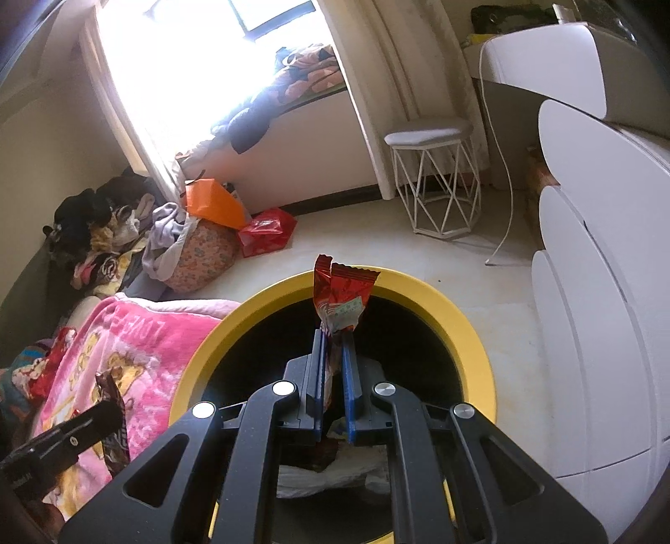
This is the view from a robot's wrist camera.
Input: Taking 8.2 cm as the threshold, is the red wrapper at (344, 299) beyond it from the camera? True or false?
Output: True
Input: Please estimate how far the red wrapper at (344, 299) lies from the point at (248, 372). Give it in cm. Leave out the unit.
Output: 19.2
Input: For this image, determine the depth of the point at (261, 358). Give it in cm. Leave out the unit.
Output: 26.3
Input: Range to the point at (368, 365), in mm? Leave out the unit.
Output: 96
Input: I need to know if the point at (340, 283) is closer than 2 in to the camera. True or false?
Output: False
